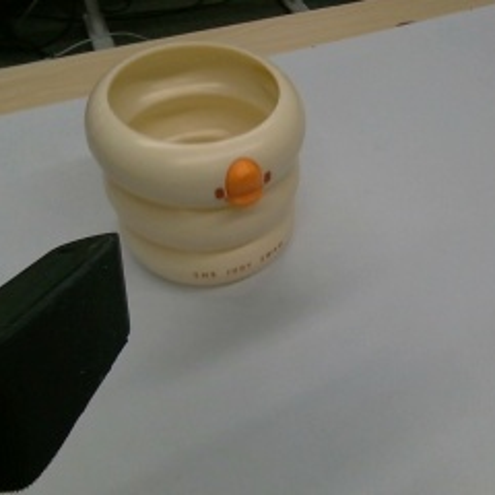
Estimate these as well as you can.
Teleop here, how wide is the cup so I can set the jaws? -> 9.9 cm
